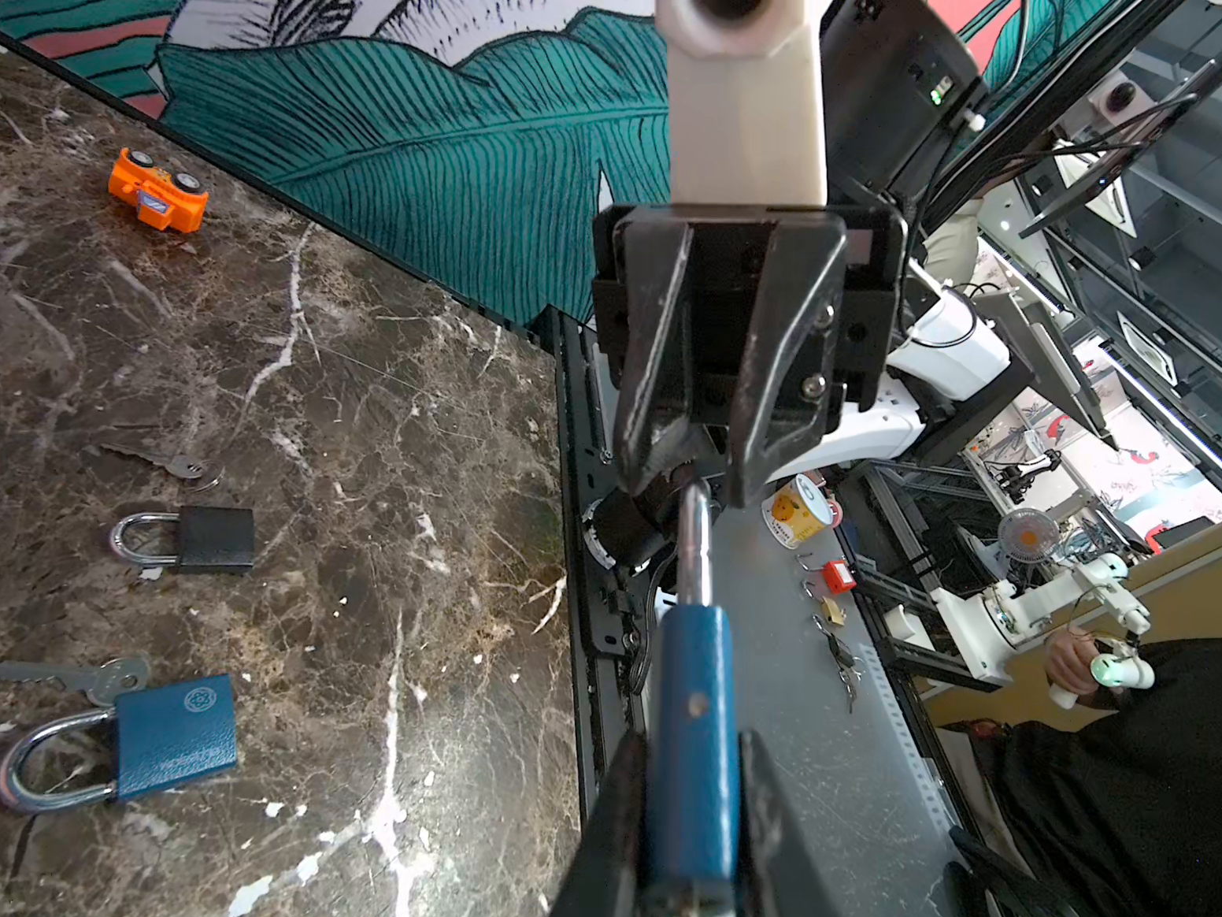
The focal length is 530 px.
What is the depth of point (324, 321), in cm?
39.4
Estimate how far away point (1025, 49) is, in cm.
55.8
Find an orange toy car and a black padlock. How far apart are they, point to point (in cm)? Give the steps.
Orange toy car: at (157, 187), depth ≈ 33.0 cm
Black padlock: at (214, 536), depth ≈ 25.9 cm
Offset in the image plane ≈ 21.7 cm
Depth offset = 33.0 - 25.9 = 7.1 cm
Distance = √(offset in the image plane² + depth offset²) = √(21.7² + 7.1²) = 22.8 cm
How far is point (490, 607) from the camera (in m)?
0.358
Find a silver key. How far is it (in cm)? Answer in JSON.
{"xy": [73, 676], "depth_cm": 20.9}
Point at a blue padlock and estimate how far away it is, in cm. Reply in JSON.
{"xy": [688, 697], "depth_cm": 7.7}
